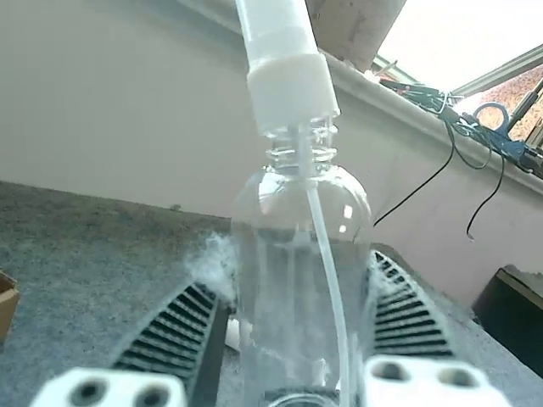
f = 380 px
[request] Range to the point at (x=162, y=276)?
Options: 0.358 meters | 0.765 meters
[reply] 0.358 meters
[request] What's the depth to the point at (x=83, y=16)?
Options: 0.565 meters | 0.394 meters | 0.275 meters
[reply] 0.394 meters
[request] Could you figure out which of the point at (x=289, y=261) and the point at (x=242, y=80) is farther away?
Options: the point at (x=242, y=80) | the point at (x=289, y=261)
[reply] the point at (x=242, y=80)
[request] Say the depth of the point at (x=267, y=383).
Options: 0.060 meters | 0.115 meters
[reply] 0.115 meters
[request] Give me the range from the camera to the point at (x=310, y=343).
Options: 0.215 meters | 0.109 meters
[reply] 0.109 meters
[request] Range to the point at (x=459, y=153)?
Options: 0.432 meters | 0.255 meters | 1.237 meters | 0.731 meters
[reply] 0.731 meters
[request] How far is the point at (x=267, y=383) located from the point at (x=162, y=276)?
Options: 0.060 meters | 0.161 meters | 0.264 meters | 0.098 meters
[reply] 0.264 meters
